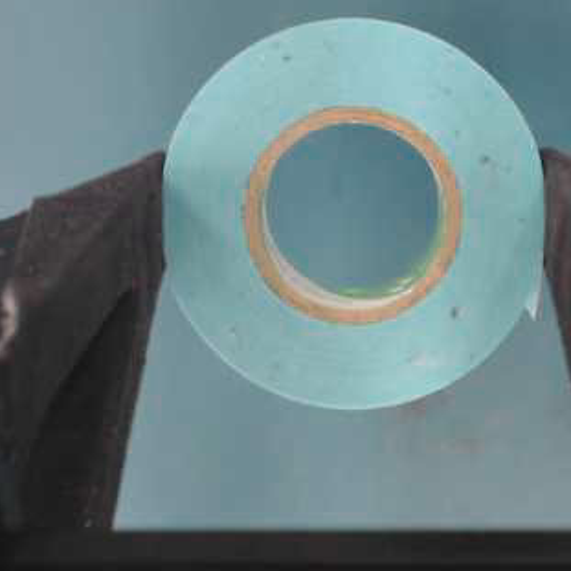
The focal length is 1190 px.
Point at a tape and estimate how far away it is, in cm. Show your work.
Location: (320, 346)
Edge pixels: (353, 19), (353, 408)
Size in the image = 408 - 19 = 389 px
True size ≈ 5.3 cm
Depth = focal length × true size / size in the image = 1190 × 5.3 / 389 = 16.2 cm
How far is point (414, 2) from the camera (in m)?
0.21
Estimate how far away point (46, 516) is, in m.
0.11
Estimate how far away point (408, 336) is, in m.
0.16
